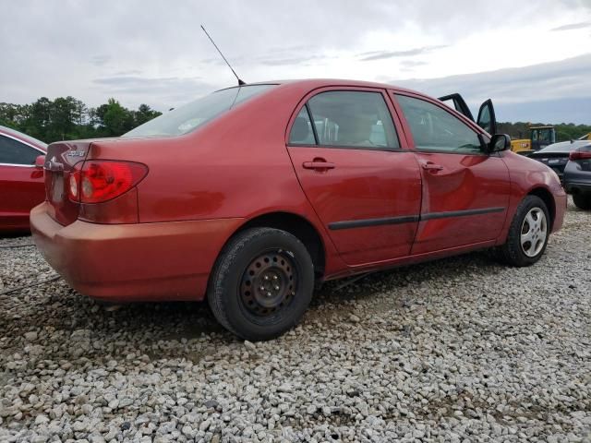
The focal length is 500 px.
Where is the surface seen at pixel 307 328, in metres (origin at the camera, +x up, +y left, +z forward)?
(-0.67, -0.07, 3.14)

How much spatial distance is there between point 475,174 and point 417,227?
77cm

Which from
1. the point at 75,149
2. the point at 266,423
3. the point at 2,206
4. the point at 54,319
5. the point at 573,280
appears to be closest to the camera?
the point at 266,423

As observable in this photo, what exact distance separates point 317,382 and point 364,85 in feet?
6.80

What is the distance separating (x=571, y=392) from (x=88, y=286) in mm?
2414

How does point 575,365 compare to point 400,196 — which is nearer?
point 575,365

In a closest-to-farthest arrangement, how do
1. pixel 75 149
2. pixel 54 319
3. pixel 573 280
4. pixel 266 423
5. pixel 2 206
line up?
1. pixel 266 423
2. pixel 75 149
3. pixel 54 319
4. pixel 573 280
5. pixel 2 206

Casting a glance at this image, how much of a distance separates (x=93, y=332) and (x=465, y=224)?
2774 millimetres

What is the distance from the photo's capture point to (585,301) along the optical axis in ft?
12.0

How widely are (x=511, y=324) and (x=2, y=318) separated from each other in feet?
10.7

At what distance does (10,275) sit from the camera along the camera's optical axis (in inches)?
163

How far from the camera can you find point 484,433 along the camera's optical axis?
2.11 meters

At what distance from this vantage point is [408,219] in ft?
11.4

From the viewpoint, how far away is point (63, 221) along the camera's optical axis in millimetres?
2719

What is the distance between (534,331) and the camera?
313 cm

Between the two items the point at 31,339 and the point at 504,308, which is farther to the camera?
the point at 504,308

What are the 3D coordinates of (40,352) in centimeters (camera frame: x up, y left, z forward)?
(-71, 138, 271)

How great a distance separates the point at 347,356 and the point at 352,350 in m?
0.09

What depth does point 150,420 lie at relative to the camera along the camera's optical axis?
2135mm

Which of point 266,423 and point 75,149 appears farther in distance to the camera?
point 75,149

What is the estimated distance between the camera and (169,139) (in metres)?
2.61

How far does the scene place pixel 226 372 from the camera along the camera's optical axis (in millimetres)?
2566

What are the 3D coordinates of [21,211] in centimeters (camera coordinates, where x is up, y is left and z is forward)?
(11, 308, 562)
